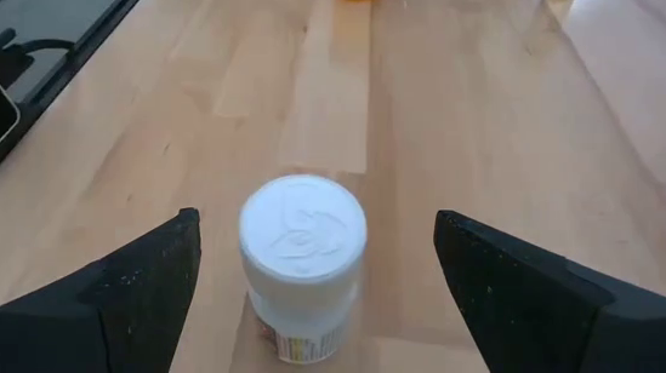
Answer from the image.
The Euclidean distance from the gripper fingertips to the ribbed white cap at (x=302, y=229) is 0.5 in.
